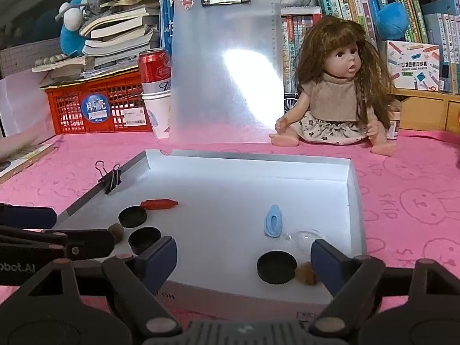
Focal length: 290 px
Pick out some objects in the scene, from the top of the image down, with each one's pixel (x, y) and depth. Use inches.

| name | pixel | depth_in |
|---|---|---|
| red soda can | [154, 68] | 20.2 |
| brown-haired doll | [345, 86] | 18.1 |
| red plastic basket | [115, 103] | 25.1 |
| white paper cup | [158, 107] | 21.7 |
| black binder clip | [111, 179] | 13.6 |
| red plastic piece | [153, 204] | 12.9 |
| black round disc | [132, 217] | 12.2 |
| blue plastic clip | [273, 223] | 11.3 |
| black round disc | [140, 240] | 10.5 |
| black round disc | [276, 267] | 9.2 |

